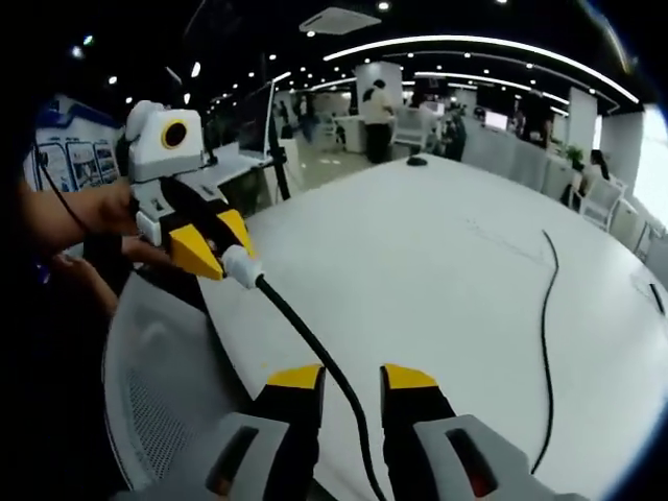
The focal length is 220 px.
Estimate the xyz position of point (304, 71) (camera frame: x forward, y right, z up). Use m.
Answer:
(4.168, -1.026, 4.934)

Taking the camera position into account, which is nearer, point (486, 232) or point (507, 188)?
point (486, 232)

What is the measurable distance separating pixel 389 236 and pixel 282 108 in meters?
5.63

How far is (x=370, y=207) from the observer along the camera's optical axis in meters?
0.60

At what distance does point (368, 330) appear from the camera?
1.013 ft

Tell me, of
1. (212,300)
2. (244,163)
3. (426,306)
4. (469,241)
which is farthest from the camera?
(244,163)

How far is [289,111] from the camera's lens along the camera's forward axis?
4490mm

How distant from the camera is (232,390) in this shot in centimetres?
24.5

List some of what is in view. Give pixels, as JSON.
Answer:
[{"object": "cable", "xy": [314, 338]}]

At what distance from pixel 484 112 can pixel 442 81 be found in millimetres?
847

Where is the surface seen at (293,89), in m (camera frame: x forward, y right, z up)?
(4.388, -1.288, 4.428)

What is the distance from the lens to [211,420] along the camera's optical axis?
18.0cm

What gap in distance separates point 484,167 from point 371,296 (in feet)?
3.37

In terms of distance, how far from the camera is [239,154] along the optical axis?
0.77 meters

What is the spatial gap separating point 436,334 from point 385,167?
804 millimetres

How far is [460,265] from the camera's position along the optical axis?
0.39m

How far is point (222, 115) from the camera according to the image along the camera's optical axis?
3864 millimetres

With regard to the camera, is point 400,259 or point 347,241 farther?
point 347,241
